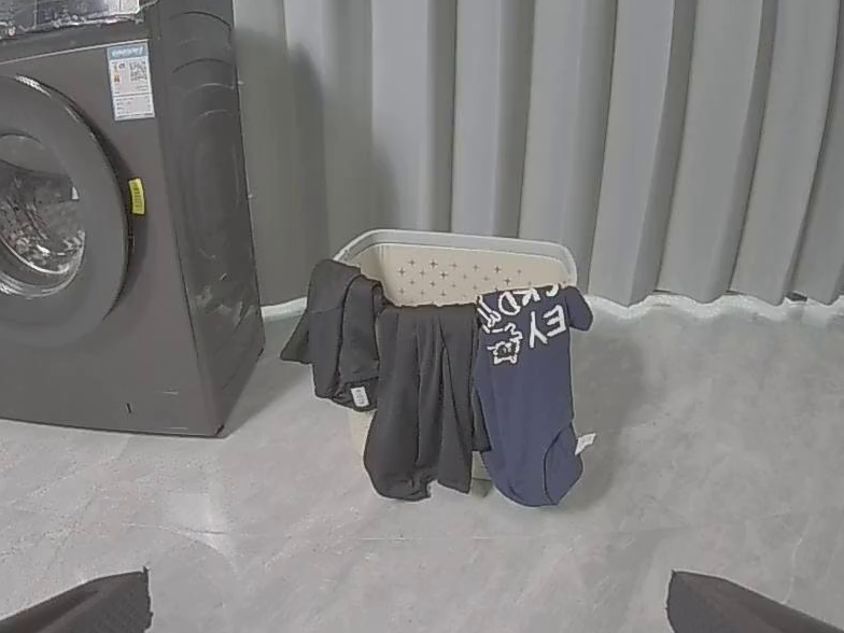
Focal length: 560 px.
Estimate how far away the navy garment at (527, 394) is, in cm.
77.6
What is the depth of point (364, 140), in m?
1.383
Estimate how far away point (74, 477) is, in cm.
92.2
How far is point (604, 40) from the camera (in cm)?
123.5
